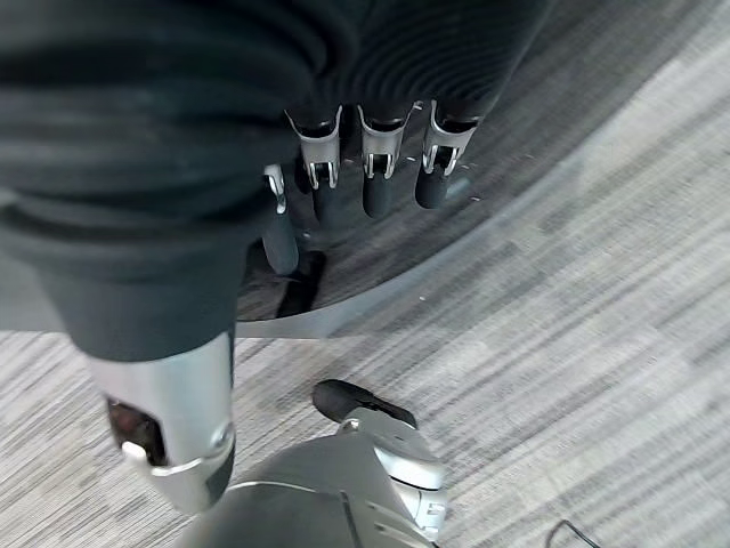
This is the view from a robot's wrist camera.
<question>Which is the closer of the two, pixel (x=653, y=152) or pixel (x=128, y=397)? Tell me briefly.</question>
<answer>Comparing pixel (x=653, y=152) with pixel (x=128, y=397), the nearer to the camera is pixel (x=128, y=397).</answer>
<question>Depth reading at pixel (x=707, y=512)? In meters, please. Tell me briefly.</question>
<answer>Seen from the camera, pixel (x=707, y=512) lies at a depth of 0.531 m.</answer>
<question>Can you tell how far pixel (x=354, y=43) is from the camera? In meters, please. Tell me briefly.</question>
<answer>Measured from the camera, pixel (x=354, y=43) is 0.068 m away.</answer>
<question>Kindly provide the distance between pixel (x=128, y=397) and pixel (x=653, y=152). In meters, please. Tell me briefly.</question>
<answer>From pixel (x=128, y=397) to pixel (x=653, y=152) it is 0.823 m.</answer>
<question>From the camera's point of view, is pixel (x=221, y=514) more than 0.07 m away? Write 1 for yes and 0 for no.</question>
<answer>1</answer>
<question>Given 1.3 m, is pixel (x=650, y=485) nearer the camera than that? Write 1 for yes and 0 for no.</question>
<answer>1</answer>
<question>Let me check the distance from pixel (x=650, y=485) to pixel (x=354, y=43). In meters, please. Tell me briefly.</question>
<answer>The direct distance between pixel (x=650, y=485) and pixel (x=354, y=43) works out to 0.757 m.</answer>
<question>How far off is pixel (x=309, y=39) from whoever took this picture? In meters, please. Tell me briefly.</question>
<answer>Measured from the camera, pixel (x=309, y=39) is 0.060 m away.</answer>
